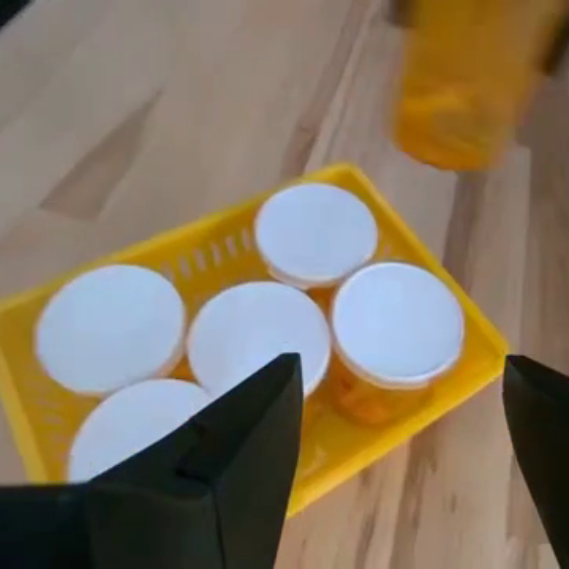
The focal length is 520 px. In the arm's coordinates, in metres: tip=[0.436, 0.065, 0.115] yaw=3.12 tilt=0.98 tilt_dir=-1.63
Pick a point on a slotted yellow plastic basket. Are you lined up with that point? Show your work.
Slotted yellow plastic basket: at (203, 253)
Spot straight below the gripper: (369, 504)
Error right in the picture ≈ -0.071 m
Error up in the picture ≈ 0.081 m
Picture right, in the arm's axes = (cos(yaw), sin(yaw)) = (cos(3.12), sin(3.12)) = (-1.000, 0.022)
Picture up, in the arm's axes = (-sin(yaw), cos(yaw)) = (-0.022, -1.000)
Move = error right × picture right + error up × picture up = -0.071 × (-1.000, 0.022) + 0.081 × (-0.022, -1.000) = (0.069, -0.083) m
Target = tip + move = (0.436, 0.065) + (0.069, -0.083) = (0.505, -0.018) m
Length of the move = √(0.069² + (-0.083)²) = 0.108 m
Lined up (within 0.02 m)? 0.108 ≥ 0.02, so no
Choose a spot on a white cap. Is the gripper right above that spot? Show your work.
White cap: at (108, 340)
Spot straight below the gripper: (369, 504)
Error right in the picture ≈ -0.088 m
Error up in the picture ≈ 0.030 m
Picture right, in the arm's axes = (cos(yaw), sin(yaw)) = (cos(3.12), sin(3.12)) = (-1.000, 0.022)
Picture up, in the arm's axes = (-sin(yaw), cos(yaw)) = (-0.022, -1.000)
Move = error right × picture right + error up × picture up = -0.088 × (-1.000, 0.022) + 0.030 × (-0.022, -1.000) = (0.087, -0.032) m
Target = tip + move = (0.436, 0.065) + (0.087, -0.032) = (0.523, 0.033) m
Length of the move = √(0.087² + (-0.032)²) = 0.093 m
Lined up (within 0.02 m)? 0.093 ≥ 0.02, so no
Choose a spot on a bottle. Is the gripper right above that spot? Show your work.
Bottle: at (481, 40)
Spot straight below the gripper: (369, 504)
Error right in the picture ≈ 0.016 m
Error up in the picture ≈ 0.074 m
Picture right, in the arm's axes = (cos(yaw), sin(yaw)) = (cos(3.12), sin(3.12)) = (-1.000, 0.022)
Picture up, in the arm's axes = (-sin(yaw), cos(yaw)) = (-0.022, -1.000)
Move = error right × picture right + error up × picture up = 0.016 × (-1.000, 0.022) + 0.074 × (-0.022, -1.000) = (-0.018, -0.074) m
Target = tip + move = (0.436, 0.065) + (-0.018, -0.074) = (0.418, -0.009) m
Length of the move = √((-0.018)² + (-0.074)²) = 0.076 m
Lined up (within 0.02 m)? 0.076 ≥ 0.02, so no
